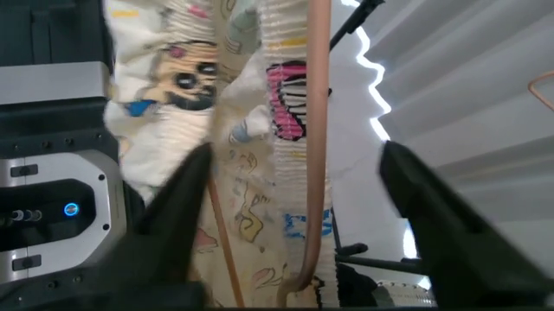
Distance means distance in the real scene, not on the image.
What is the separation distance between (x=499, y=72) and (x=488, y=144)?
25.7cm

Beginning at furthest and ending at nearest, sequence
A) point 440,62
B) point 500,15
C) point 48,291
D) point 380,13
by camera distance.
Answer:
point 380,13 > point 440,62 > point 500,15 > point 48,291

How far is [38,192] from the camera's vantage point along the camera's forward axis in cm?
33.2

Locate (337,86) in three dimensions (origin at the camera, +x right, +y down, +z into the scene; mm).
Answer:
(306, -327, 1365)

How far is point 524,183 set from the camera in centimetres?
93.8

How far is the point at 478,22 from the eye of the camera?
1.04 m

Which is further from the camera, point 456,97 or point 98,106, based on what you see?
point 456,97

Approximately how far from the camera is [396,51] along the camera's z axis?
4.579 feet

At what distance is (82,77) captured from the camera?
367 millimetres

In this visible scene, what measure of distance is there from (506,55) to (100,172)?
1.25 metres

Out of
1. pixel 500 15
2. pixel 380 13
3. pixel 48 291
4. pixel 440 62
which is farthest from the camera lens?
pixel 380 13

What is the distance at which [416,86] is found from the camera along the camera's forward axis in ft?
4.31

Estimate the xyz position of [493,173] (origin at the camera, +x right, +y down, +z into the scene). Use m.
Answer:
(0.819, 0.072, 1.036)

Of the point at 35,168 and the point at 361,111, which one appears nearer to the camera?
the point at 35,168

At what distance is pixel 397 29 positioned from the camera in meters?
1.35

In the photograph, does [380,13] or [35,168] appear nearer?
[35,168]

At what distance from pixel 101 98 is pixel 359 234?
1112mm

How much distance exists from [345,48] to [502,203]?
3.131 feet

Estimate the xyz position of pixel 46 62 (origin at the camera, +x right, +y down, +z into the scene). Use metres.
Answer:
(-0.305, -0.123, 0.377)

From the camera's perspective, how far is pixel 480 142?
1.06 meters

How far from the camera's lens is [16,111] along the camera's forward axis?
353 millimetres

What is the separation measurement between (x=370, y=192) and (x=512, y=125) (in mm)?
570

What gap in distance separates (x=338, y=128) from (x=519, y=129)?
25.54 inches
